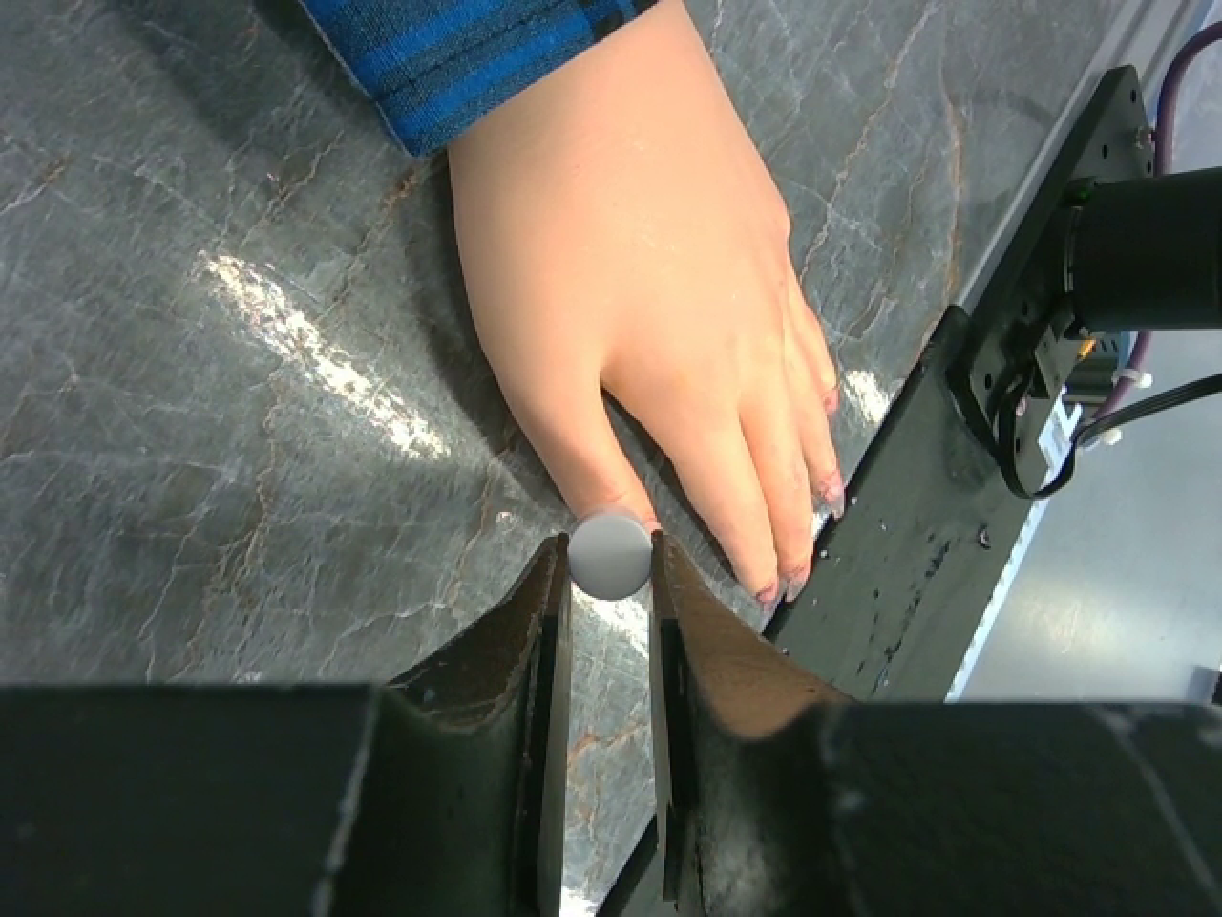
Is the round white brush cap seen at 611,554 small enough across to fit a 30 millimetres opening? yes
